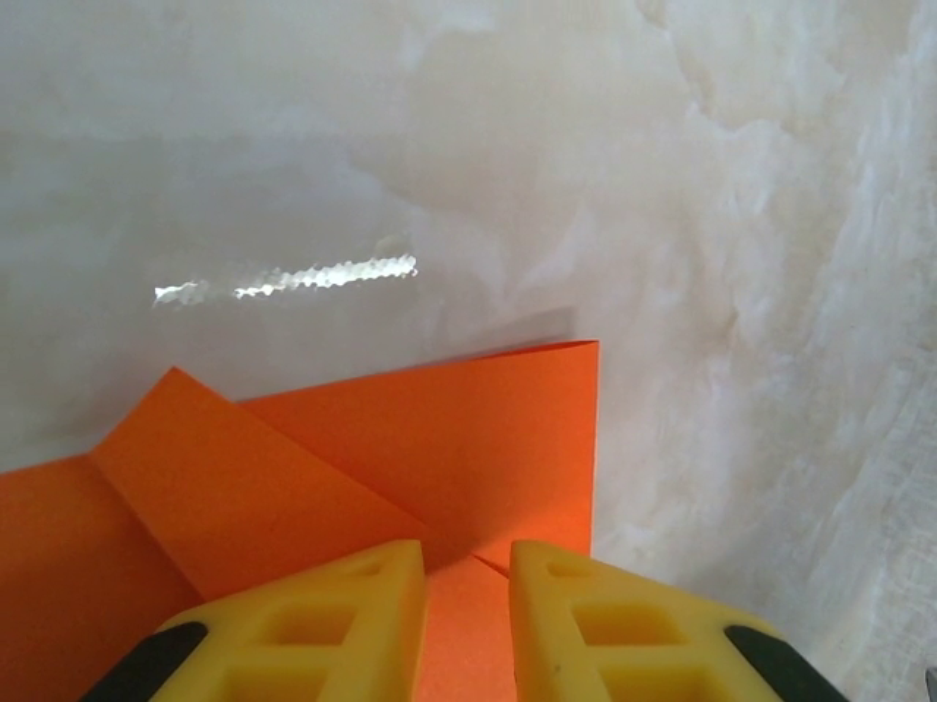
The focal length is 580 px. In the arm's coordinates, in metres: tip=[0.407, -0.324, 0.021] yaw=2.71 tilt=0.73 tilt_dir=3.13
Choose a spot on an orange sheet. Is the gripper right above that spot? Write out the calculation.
Orange sheet: at (463, 457)
Spot straight below the gripper: (451, 557)
Offset right in the picture ≈ 0.002 m
Offset up in the picture ≈ 0.017 m
Picture right, in the arm's axes = (cos(yaw), sin(yaw)) = (cos(2.71), sin(2.71)) = (-0.908, 0.418)
Picture up, in the arm's axes = (-sin(yaw), cos(yaw)) = (-0.418, -0.908)
Move = offset right × picture right + offset up × picture up = 0.002 × (-0.908, 0.418) + 0.017 × (-0.418, -0.908) = (-0.009, -0.015) m
New position = tip + move = (0.407, -0.324) + (-0.009, -0.015) = (0.398, -0.339) m
Length of the move = √((-0.009)² + (-0.015)²) = 0.017 m
Lined up (within 0.02 m)? 0.017 < 0.02, so yes
